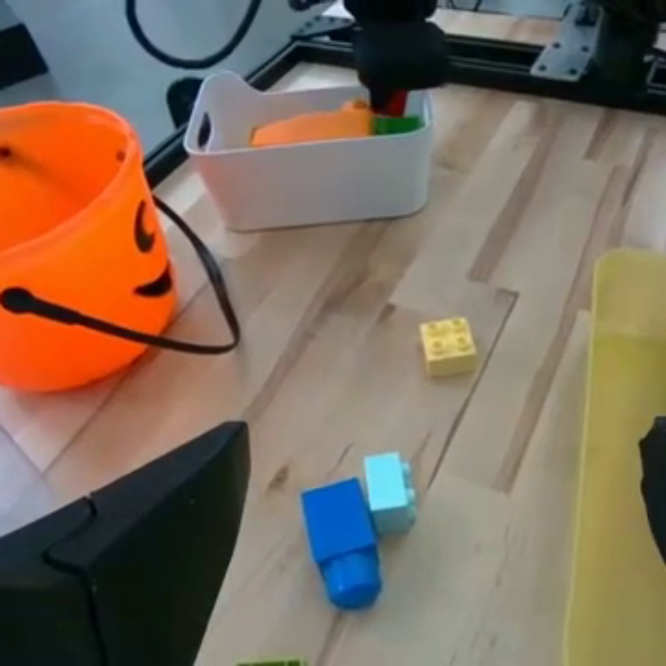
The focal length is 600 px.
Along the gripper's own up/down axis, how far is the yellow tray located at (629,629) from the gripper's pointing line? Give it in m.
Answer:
0.176 m down
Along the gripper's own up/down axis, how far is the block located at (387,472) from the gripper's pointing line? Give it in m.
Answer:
0.121 m down
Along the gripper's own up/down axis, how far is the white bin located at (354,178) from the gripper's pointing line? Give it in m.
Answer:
0.013 m up
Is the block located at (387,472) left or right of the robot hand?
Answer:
left
